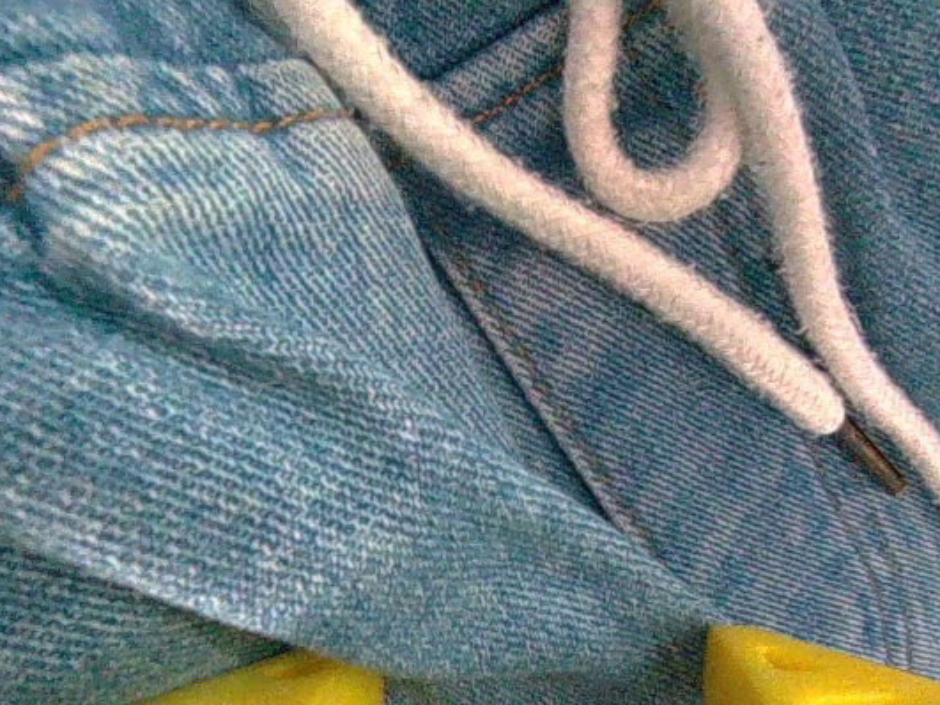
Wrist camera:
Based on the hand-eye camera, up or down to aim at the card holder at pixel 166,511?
no card holder in this image
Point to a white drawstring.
661,280
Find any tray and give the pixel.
not in frame
